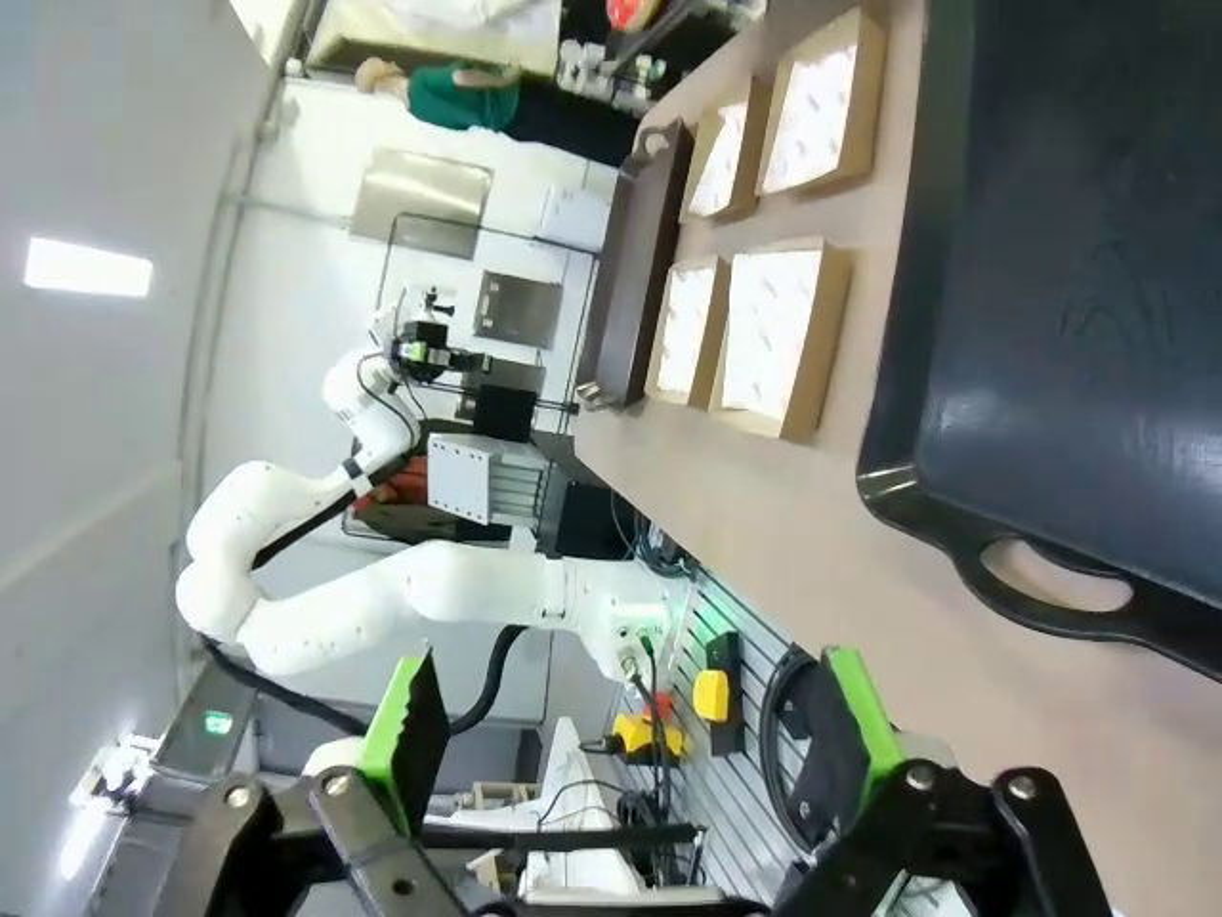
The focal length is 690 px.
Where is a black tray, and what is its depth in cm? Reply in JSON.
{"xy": [1045, 411], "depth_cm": 27.9}
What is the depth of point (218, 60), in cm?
270.8
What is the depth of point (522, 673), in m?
4.461
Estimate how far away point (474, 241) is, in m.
4.077
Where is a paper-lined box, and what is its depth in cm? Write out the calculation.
Location: (701, 281)
Endpoints: (676, 401), (704, 258)
Span in pixels = sqrt((704 - 676)^2 + (401 - 258)^2) = 146 px
Actual span: about 14.6 cm
Distance from the camera = focal length * actual span / span in pixels = 690 * 14.6 / 146 = 69.0 cm
